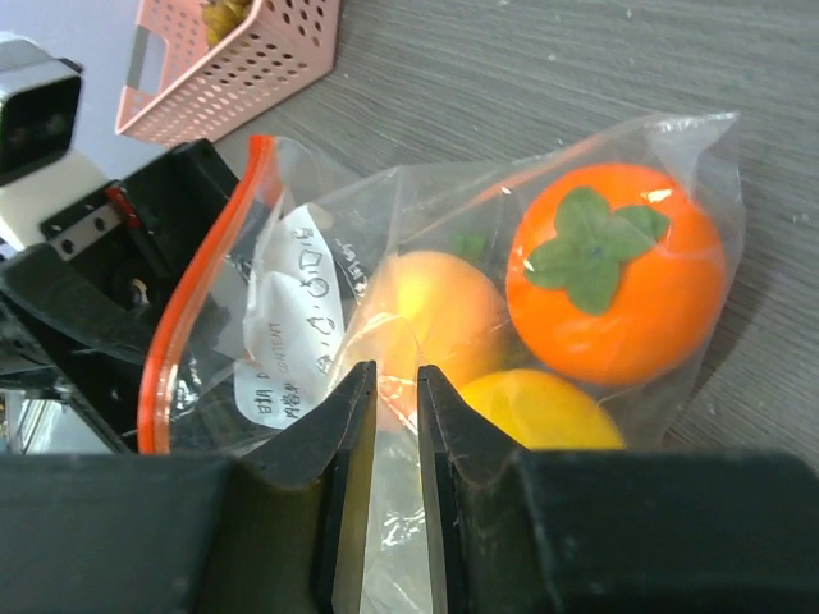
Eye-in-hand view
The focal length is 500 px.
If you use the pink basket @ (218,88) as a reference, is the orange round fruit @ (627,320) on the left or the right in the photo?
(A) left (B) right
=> B
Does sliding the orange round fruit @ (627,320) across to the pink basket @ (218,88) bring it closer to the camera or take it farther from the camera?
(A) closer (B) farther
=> B
